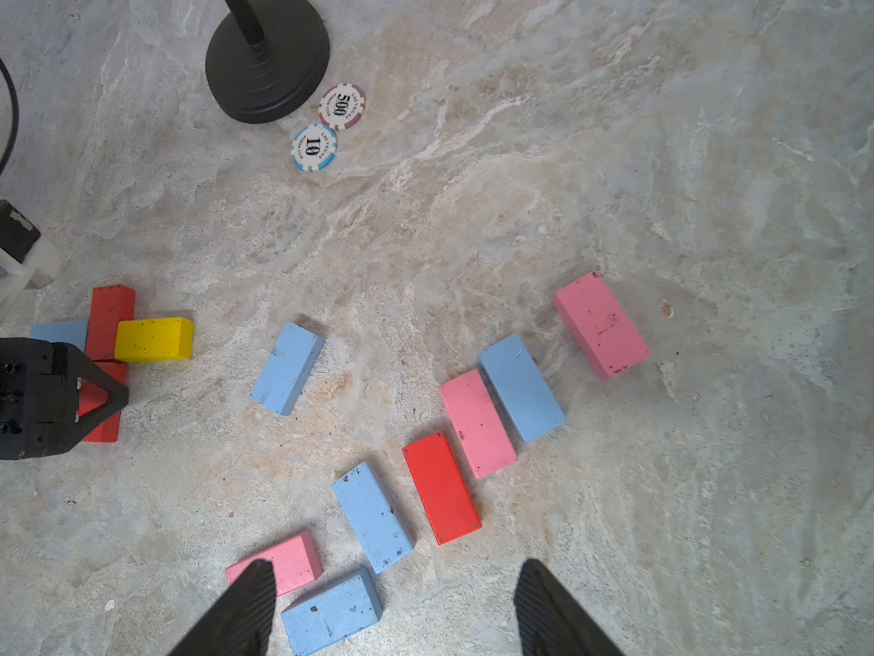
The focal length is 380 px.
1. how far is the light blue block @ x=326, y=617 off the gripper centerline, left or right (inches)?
About 1.7 inches left.
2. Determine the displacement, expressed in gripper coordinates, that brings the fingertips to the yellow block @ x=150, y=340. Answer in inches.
Shift 7.8 inches left, 1.5 inches down and 8.5 inches forward.
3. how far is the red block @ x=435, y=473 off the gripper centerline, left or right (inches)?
About 1.0 inches right.
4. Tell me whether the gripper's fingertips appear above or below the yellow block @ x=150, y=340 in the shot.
The gripper's fingertips appear below the yellow block @ x=150, y=340 in the shot.
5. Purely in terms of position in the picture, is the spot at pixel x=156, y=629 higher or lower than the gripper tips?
The spot at pixel x=156, y=629 is lower in the picture.
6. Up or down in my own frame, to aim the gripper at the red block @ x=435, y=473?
To aim directly at the red block @ x=435, y=473, the end effector must shift, in its own frame, down.
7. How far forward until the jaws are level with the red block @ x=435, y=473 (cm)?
12.5 centimeters forward.
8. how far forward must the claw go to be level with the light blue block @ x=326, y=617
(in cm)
The light blue block @ x=326, y=617: 8.5 centimeters.
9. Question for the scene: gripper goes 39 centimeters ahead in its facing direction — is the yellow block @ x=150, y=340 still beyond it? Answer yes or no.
no
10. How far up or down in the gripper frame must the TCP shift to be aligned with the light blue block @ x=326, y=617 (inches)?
The gripper should go 6.3 inches down.
